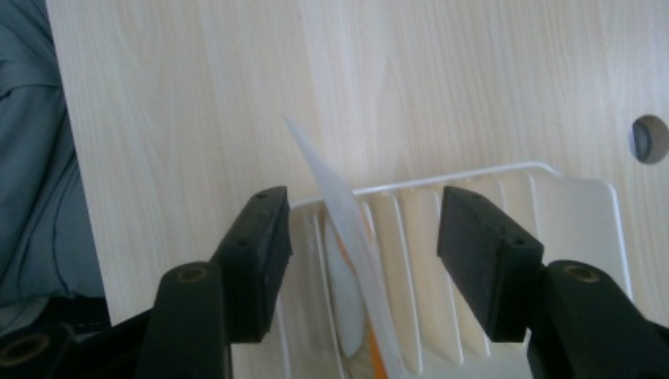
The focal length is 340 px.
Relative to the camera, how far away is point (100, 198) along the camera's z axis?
0.26 m

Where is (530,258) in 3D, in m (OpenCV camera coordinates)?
(0.041, 0.014, 0.070)

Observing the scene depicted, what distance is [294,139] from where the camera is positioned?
28.4 cm

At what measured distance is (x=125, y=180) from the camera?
0.867 ft

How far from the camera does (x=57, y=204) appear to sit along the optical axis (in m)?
0.31

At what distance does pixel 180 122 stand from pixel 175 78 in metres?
0.04

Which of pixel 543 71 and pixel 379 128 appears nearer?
pixel 379 128

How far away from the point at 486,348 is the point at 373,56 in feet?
0.86

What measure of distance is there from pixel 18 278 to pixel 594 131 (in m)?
0.56

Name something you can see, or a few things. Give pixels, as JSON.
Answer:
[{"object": "rack", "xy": [488, 169]}, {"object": "thin white plate", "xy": [347, 220]}]

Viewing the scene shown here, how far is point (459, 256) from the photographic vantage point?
0.09 m

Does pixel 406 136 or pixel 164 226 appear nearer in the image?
pixel 164 226

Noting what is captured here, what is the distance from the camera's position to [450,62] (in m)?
0.30

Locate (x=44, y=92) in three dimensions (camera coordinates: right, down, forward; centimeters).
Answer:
(-24.6, -8.3, 29.0)

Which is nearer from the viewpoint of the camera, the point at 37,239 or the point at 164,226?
the point at 164,226

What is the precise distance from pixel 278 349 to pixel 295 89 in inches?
8.47

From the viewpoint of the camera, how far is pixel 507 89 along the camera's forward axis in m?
0.31

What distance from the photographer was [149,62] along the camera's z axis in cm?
26.7
